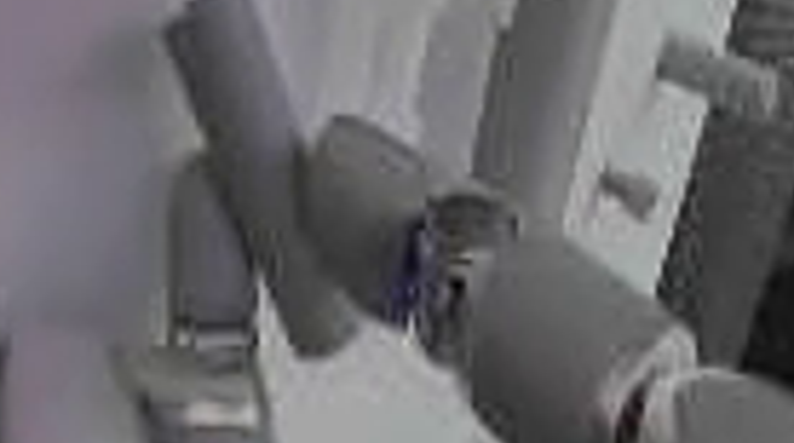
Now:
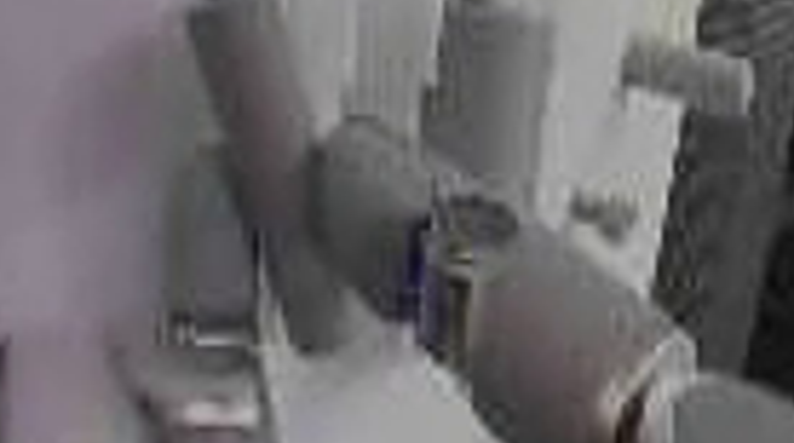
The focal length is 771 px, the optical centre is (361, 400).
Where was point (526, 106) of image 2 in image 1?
[585, 61]
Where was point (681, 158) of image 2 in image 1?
[699, 161]
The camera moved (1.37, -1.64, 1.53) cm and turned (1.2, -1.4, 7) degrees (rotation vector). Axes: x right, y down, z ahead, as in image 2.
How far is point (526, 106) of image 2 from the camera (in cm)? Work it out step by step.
In image 1: (585, 61)
Lens distortion: too large to triangulate
Depth by eye ≈ 14.7 cm
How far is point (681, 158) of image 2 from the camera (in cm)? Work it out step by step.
In image 1: (699, 161)
Lens distortion: too large to triangulate
Depth by eye ≈ 34.1 cm
